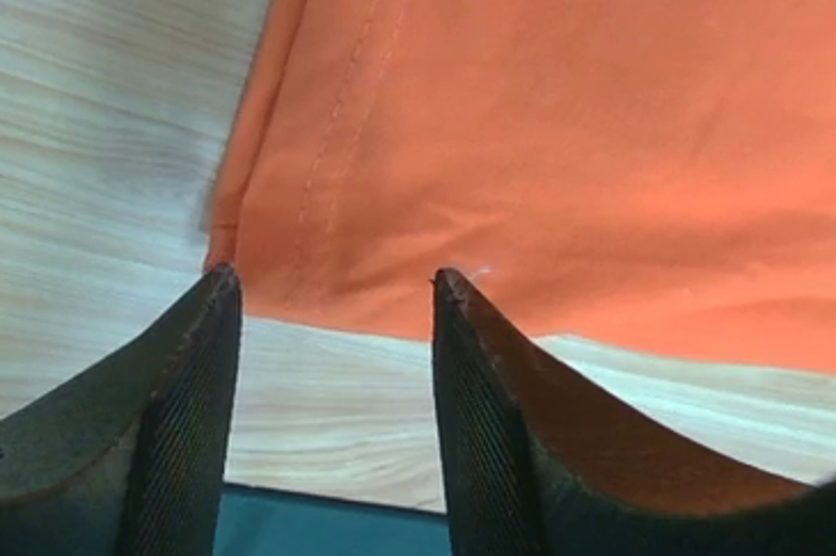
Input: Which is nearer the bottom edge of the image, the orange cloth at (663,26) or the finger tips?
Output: the finger tips
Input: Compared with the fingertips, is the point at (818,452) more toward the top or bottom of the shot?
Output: bottom
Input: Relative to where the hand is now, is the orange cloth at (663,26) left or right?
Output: right
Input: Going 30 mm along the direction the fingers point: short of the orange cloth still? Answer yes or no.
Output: yes
